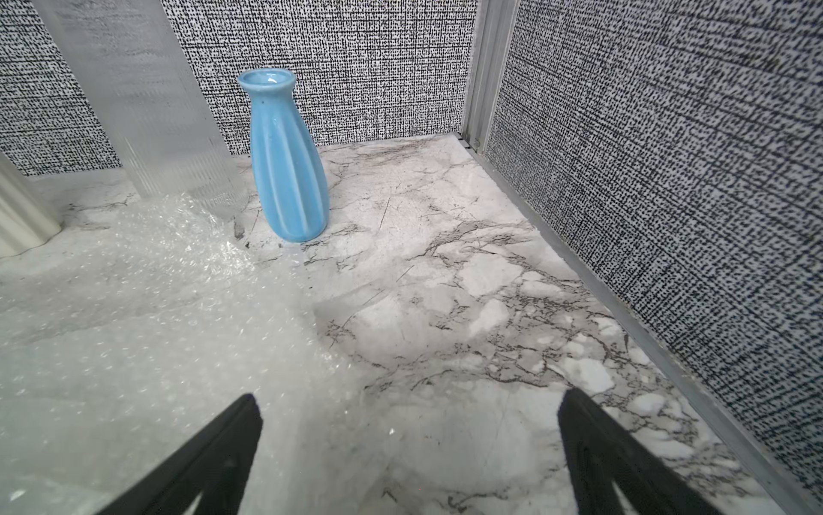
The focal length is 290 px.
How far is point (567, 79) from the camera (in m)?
0.323
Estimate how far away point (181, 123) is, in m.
0.230
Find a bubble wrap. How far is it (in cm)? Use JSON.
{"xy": [133, 335], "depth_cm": 20.8}
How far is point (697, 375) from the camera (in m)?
0.242
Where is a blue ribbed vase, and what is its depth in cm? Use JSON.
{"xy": [285, 164], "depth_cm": 21.9}
